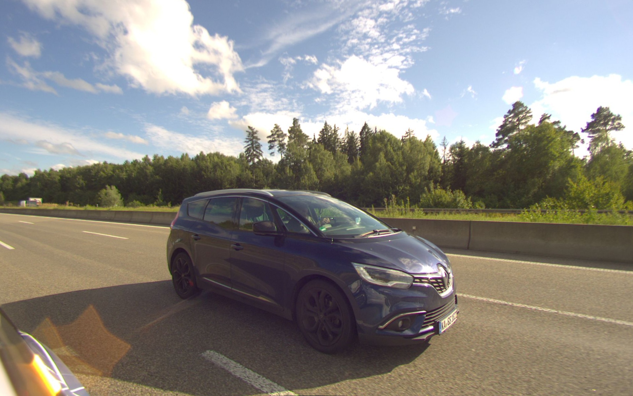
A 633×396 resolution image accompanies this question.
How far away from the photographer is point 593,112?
60739 mm

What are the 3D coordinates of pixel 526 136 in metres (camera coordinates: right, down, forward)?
(33.48, -9.11, 51.17)

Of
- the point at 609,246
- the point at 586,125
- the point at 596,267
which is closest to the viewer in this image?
the point at 596,267

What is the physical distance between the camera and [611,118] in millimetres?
58978

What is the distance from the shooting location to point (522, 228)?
8742mm

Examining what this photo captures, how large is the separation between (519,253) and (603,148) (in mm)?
56096

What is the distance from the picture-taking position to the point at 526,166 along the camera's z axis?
4952 cm

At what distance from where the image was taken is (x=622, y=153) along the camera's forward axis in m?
47.7

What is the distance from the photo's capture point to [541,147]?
48294 mm

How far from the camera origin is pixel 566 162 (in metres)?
46.7

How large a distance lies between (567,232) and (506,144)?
1987 inches

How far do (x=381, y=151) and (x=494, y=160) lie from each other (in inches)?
778

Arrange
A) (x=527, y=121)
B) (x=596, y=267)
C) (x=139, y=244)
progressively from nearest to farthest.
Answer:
(x=596, y=267)
(x=139, y=244)
(x=527, y=121)

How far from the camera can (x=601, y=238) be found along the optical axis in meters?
7.69

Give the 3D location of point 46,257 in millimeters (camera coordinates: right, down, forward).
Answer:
(-7332, 1625, 9111)

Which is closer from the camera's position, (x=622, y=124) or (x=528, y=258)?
(x=528, y=258)

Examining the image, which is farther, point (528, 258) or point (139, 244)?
point (139, 244)

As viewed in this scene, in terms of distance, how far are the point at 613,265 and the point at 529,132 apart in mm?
52672

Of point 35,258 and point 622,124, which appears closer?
point 35,258

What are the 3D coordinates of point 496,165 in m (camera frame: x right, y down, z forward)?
(29.66, -4.95, 52.73)

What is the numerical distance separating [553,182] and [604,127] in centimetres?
2654

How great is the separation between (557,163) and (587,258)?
161 feet

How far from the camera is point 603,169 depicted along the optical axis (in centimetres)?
4800
